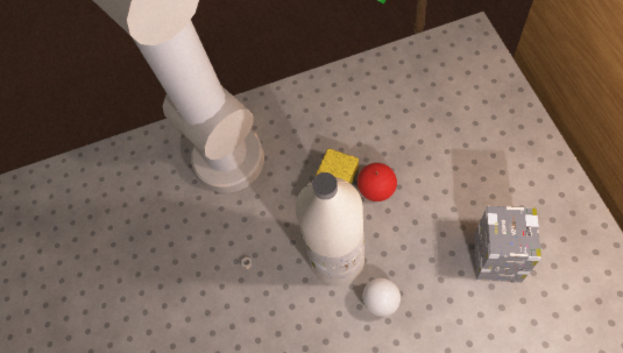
closer one? the bottle at 332,228 / the point at 196,23 the bottle at 332,228
Between the bottle at 332,228 and the ball at 381,297, what's the distance (centimetres)? A rough figure will do. 21 centimeters
What is the depth value of the box at 507,244 (centimetres)? A rough figure will do. 89 centimeters
As seen in the photo, which lies farther from the camera: the point at 229,32 or the ball at 381,297? the point at 229,32
How much farther away does the point at 510,196 sit than the point at 342,218 (centimetres)? A rough figure will do. 27 centimeters
From where this photo was taken, how far away is the point at 504,244 (centimetres)? A rough figure will do. 89 centimeters
